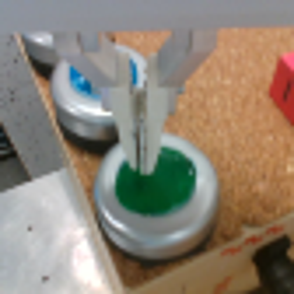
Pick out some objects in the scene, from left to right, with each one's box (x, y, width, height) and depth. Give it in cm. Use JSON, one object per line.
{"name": "silver green round button", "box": [94, 133, 126, 126], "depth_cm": 17.9}
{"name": "black plastic part", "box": [252, 234, 42, 60], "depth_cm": 26.1}

